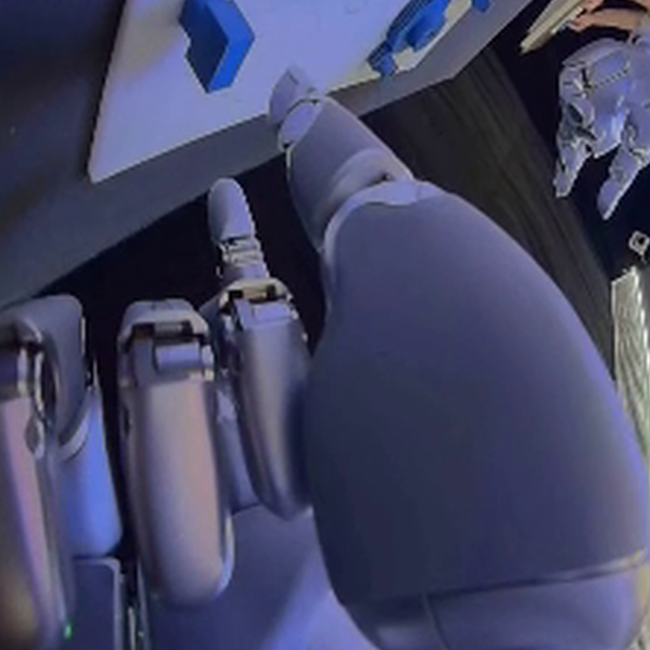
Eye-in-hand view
The camera's distance to the peg @ (x=218, y=33) comes out to 10.7 centimeters.
Comparing pixel (x=628, y=215) with pixel (x=434, y=4), the nearer to the camera is pixel (x=434, y=4).
From where the picture was taken, pixel (x=106, y=180) is about 18.3 centimeters away.
From the lens, pixel (x=48, y=212) is about 16.2 centimeters away.
Of pixel (x=13, y=156) and pixel (x=528, y=106), nearest the camera position is pixel (x=13, y=156).
The z-distance from the camera to pixel (x=548, y=209) is 200.2 centimeters.
The real-world distance between the peg @ (x=218, y=33) and pixel (x=106, y=180) is approximately 11.2 centimeters.
